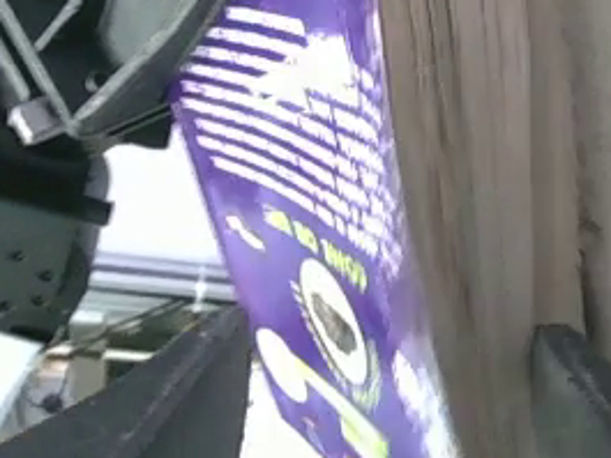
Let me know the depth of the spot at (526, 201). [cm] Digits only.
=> 13
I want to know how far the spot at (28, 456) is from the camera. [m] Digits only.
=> 0.09
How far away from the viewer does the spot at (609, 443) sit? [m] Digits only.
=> 0.09
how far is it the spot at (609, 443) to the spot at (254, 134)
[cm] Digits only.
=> 12
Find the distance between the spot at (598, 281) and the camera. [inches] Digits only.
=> 6
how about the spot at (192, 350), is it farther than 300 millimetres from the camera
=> Nope.
